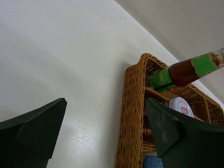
Camera-to-sauce bottle near (182, 72) range in cm?
Approximately 26.7 cm
What's the camera's distance to the white bench near (53, 45) in cm?
Approximately 25.9 cm
Which one is farther, camera-wise: the spot at (193, 119) or the spot at (39, 77)?
The spot at (39, 77)
Please tell me the depth of the spot at (100, 19) as seen from the camera. In cm, please.
Approximately 37.6 cm
Is the spot at (22, 48) less than 9.1 cm away from where the picture was taken? True or false?
False
